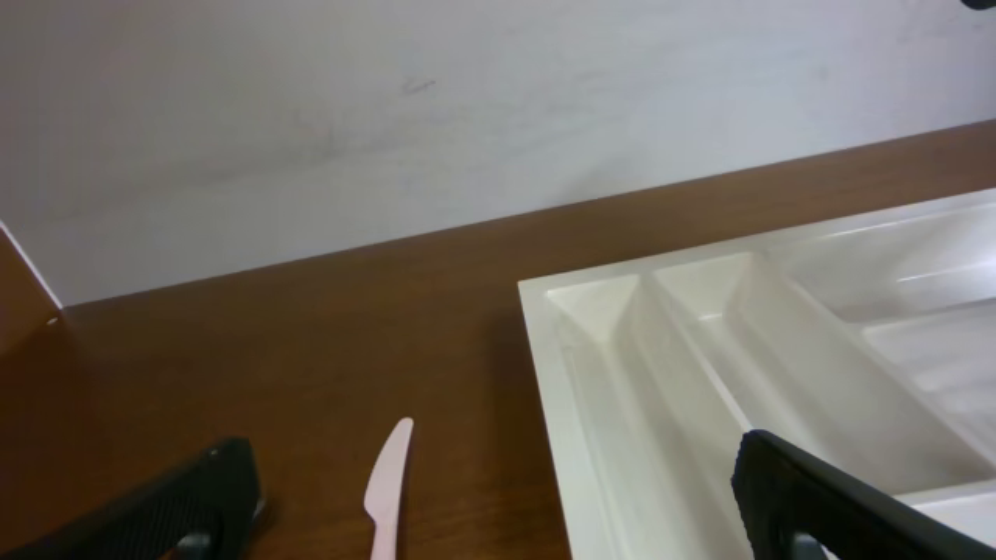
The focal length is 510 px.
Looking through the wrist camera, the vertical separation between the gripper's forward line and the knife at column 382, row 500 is 18 centimeters down.
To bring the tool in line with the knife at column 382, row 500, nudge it left.
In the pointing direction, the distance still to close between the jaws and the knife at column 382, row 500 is 14 centimeters.
